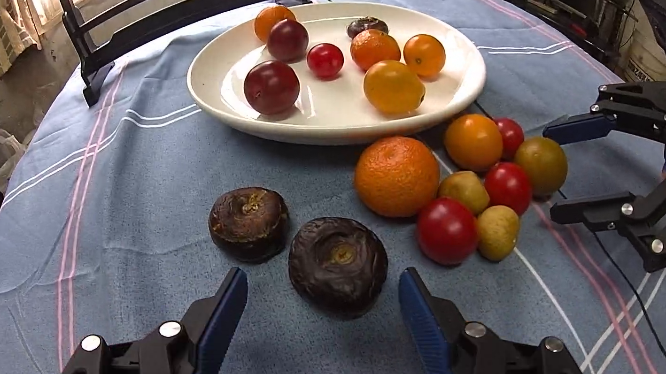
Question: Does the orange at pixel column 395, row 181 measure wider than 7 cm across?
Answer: No.

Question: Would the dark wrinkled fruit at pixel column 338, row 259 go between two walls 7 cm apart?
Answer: Yes.

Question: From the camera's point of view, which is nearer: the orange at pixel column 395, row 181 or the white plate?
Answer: orange

